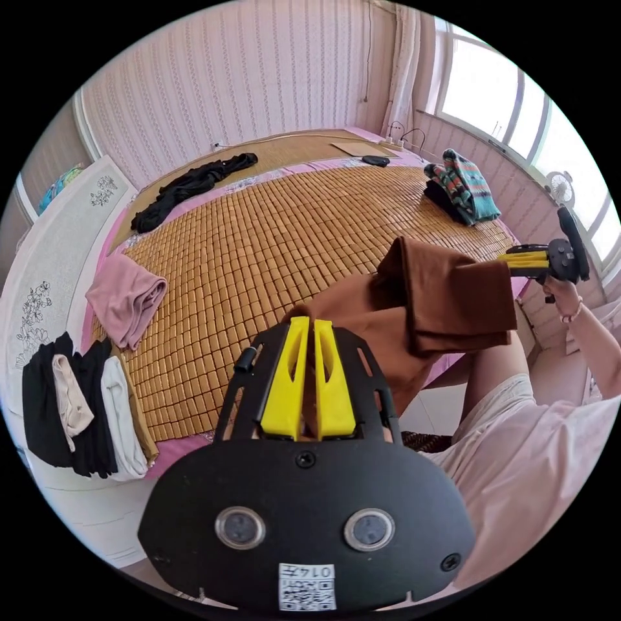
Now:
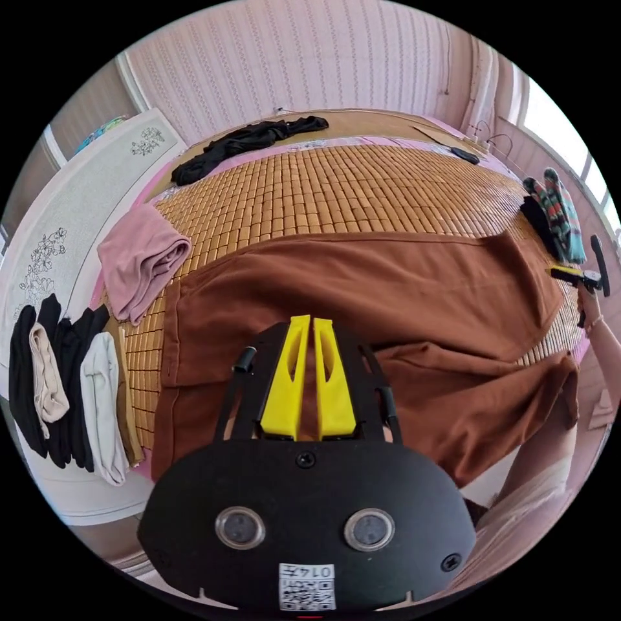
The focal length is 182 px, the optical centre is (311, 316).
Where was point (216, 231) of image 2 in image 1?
[183, 269]
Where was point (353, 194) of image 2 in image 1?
[275, 224]
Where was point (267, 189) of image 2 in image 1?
[214, 232]
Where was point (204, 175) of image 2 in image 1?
[160, 222]
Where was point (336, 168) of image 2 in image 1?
[262, 204]
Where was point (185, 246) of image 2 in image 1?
[163, 284]
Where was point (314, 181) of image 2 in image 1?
[247, 219]
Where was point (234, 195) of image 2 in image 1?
[190, 239]
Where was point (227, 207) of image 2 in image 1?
[187, 250]
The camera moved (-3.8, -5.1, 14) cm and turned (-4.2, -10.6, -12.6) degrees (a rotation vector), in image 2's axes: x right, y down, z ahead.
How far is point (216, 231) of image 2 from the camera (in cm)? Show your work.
Same point in image 1: (183, 269)
Lens distortion: too large to triangulate
Depth ≈ 30.3 cm
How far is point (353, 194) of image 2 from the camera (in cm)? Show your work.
Same point in image 1: (275, 224)
Lens distortion: too large to triangulate
Depth ≈ 30.3 cm
